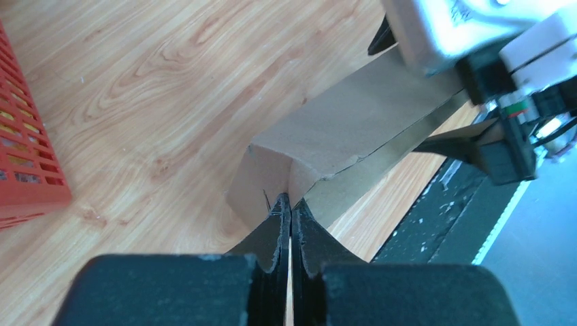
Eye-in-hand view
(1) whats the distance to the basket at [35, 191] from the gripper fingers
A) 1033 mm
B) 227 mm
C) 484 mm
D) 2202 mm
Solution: B
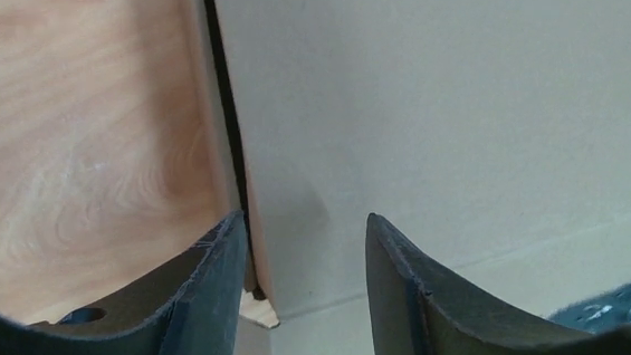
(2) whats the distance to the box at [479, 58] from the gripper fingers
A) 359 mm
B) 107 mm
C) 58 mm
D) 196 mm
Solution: B
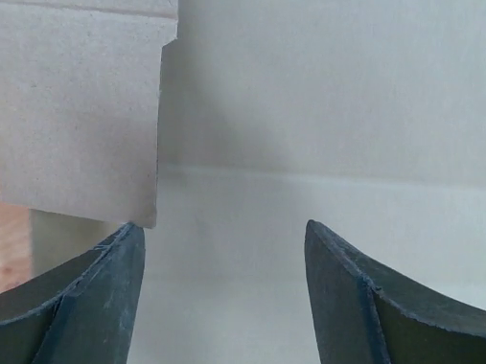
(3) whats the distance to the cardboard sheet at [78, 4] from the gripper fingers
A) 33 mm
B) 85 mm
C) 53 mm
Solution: B
